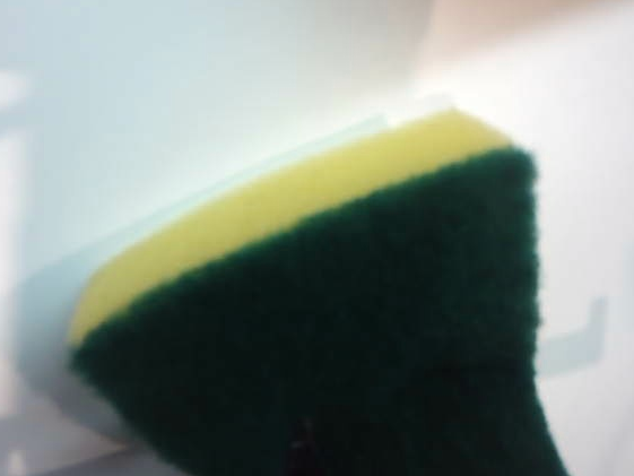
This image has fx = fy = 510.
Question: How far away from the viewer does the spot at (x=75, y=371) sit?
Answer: About 9.0 centimeters

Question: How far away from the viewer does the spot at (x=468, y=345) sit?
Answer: About 9.2 centimeters

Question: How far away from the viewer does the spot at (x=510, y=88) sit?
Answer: About 10.7 centimeters

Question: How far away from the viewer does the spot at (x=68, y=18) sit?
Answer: About 7.9 centimeters

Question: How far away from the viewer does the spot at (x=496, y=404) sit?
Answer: About 9.4 centimeters

